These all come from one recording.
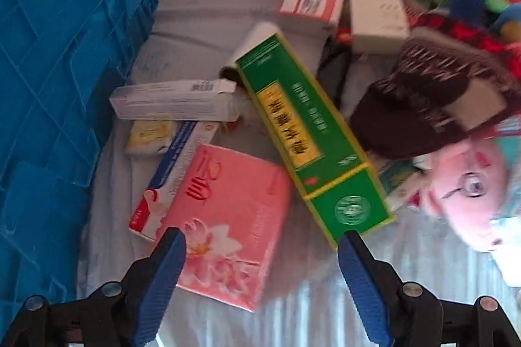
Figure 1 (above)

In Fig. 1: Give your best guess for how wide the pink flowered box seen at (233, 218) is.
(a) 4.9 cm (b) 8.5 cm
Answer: (b)
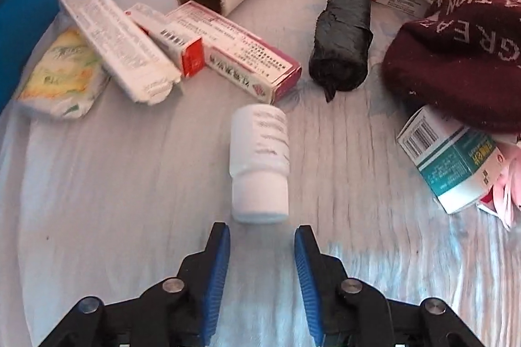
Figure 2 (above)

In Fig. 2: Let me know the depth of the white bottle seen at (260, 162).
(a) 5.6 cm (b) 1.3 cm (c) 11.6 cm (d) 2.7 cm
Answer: (c)
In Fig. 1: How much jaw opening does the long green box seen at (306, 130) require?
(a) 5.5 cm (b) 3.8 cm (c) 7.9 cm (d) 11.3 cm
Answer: (a)
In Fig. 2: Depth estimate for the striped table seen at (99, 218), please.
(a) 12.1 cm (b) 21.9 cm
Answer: (a)
